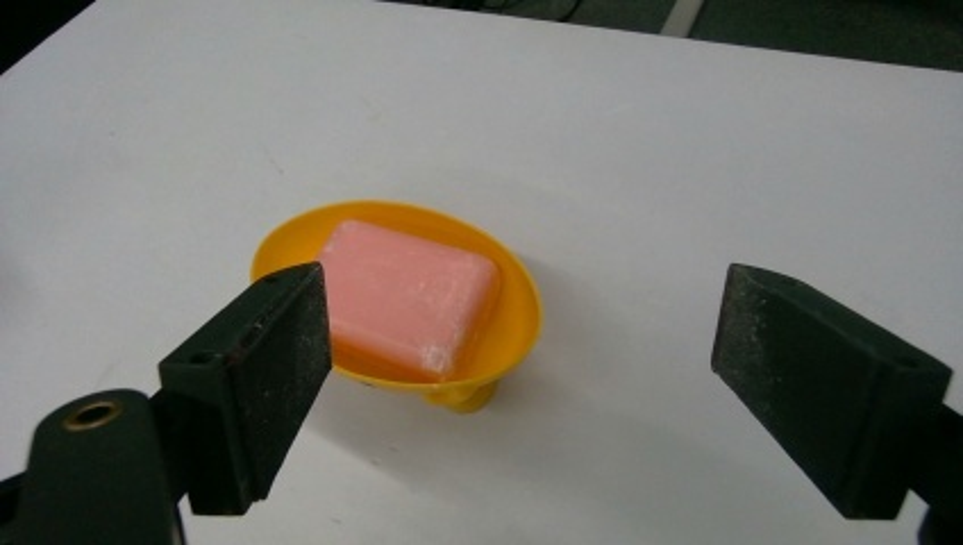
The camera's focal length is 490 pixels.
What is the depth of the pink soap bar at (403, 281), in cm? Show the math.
Physical size ≈ 5.3 cm
Endpoints: (380, 363), (417, 237)
Size in the image = √((417 − 380)² + (363 − 237)²) = 131 px
Distance = focal length × physical size / size in the image = 490 × 5.3 / 131 = 19.8 cm
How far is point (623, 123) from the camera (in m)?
0.295
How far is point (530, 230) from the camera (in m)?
0.266
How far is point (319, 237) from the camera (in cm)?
22.4
